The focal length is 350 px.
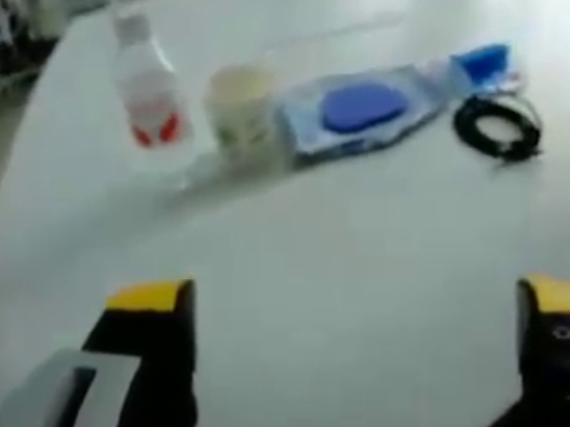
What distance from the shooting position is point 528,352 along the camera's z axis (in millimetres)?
70

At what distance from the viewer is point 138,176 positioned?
1.158ft

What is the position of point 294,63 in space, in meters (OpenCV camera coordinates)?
(0.010, -0.219, 0.480)

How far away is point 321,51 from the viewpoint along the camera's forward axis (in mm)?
501

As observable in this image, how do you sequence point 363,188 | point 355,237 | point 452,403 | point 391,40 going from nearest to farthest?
point 452,403 → point 355,237 → point 363,188 → point 391,40

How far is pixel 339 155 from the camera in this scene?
346mm

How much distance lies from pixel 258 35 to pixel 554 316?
611 mm

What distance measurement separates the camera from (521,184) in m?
0.293

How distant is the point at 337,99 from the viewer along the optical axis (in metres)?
0.388

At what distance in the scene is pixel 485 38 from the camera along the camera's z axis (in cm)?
51.7

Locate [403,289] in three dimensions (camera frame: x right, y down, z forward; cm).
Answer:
(8.5, 6.0, 24.8)

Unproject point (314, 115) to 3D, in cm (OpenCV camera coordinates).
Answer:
(3.2, -10.8, 37.6)

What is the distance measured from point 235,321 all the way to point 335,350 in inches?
2.89

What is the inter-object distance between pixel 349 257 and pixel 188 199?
0.520 ft

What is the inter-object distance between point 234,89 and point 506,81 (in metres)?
0.389

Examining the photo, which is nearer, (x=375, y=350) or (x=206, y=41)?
(x=375, y=350)

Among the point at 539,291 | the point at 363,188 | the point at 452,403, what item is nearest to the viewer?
the point at 539,291

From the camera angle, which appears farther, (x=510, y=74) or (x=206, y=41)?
(x=206, y=41)

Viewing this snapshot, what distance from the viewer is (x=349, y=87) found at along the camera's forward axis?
402 mm

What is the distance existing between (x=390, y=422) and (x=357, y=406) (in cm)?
2.4

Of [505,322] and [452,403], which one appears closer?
[452,403]

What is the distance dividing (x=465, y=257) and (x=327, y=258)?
0.367 ft

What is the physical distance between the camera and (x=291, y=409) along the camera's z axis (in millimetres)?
203
